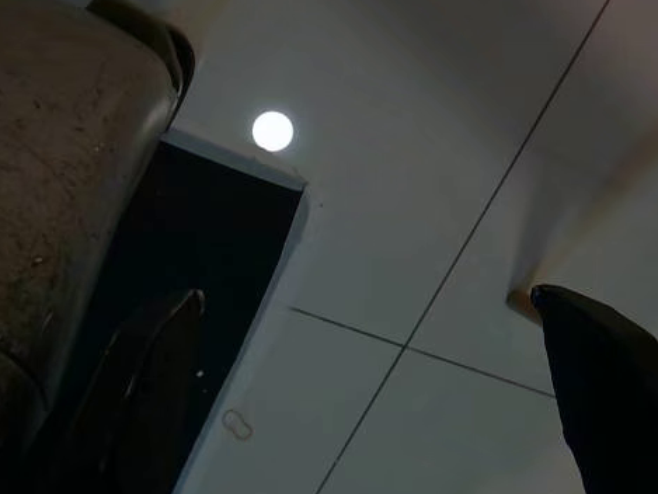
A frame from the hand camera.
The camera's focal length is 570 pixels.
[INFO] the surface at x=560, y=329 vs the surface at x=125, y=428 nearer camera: surface at x=125, y=428
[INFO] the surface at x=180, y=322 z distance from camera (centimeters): 9
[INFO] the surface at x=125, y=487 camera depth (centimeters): 7
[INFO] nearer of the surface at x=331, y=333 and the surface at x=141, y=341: surface at x=141, y=341
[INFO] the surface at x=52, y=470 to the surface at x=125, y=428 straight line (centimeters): 1
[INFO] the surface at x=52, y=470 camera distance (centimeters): 7
